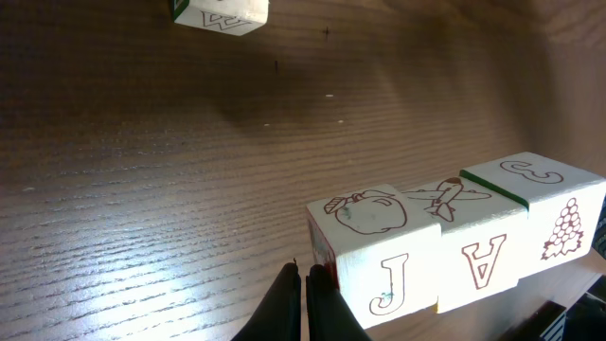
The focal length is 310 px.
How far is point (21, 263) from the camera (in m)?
0.12
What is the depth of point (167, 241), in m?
0.14
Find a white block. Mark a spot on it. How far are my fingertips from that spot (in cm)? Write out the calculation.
Where the fingertips would meet: at (301, 279), depth ≈ 9.5 cm
White block: at (232, 17), depth ≈ 11.6 cm
Ahead = object depth - fingertip depth = 11.6 - 9.5 = 2.1 cm
Right of the fingertips ≈ -2.6 cm
Down from the fingertips ≈ -9.2 cm
Straight-line distance = sqrt(ahead^2 + right^2 + down^2) = sqrt(2.1^2 + (-2.6)^2 + (-9.2)^2) = 9.8 cm
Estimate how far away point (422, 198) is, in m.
0.10
